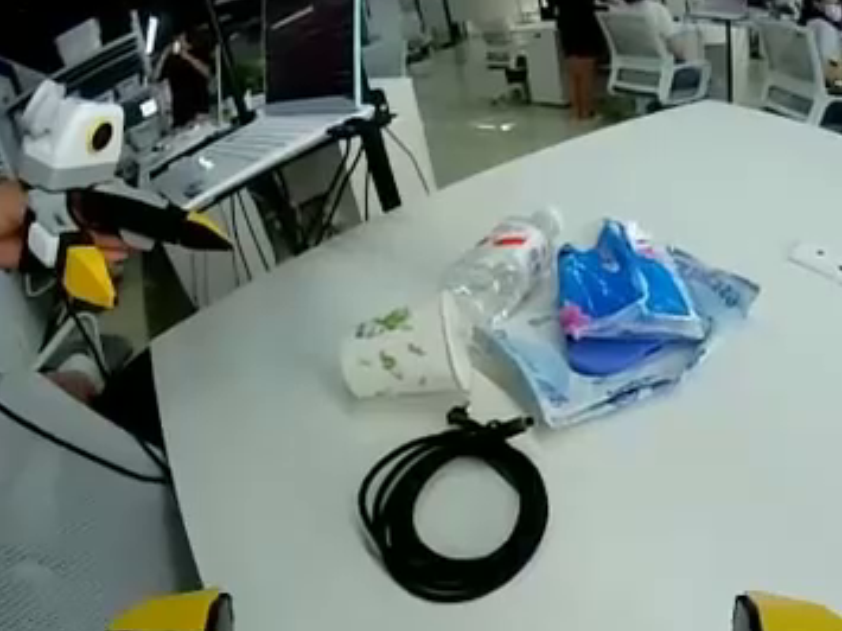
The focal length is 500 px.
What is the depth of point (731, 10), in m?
2.306
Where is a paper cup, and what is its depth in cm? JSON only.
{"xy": [406, 349], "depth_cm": 33.0}
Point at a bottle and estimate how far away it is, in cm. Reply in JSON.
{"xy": [489, 283], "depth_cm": 38.2}
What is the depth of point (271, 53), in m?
0.646
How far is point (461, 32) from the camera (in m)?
4.172
